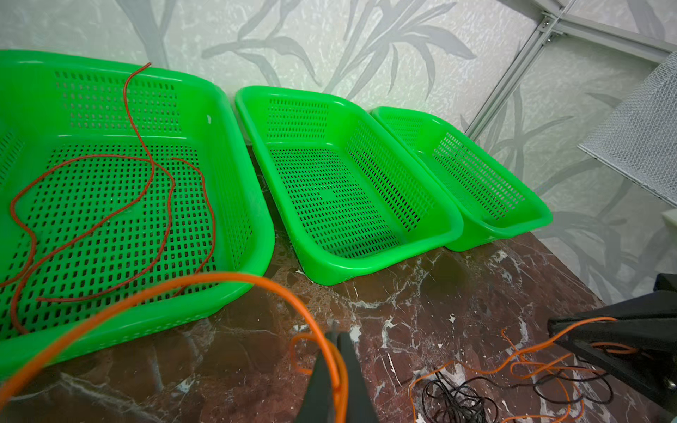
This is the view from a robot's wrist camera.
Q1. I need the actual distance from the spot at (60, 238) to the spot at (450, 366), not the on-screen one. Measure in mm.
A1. The distance from the spot at (60, 238) to the spot at (450, 366) is 463 mm.

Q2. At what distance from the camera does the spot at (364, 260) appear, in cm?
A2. The spot at (364, 260) sits 23.7 cm from the camera.

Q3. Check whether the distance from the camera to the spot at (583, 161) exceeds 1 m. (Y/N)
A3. N

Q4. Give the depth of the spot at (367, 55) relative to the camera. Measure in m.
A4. The camera is separated from the spot at (367, 55) by 0.488 m.

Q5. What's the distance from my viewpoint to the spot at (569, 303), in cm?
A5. In this image, the depth of the spot at (569, 303) is roughly 45.2 cm.

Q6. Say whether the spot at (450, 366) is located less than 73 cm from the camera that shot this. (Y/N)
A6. Y

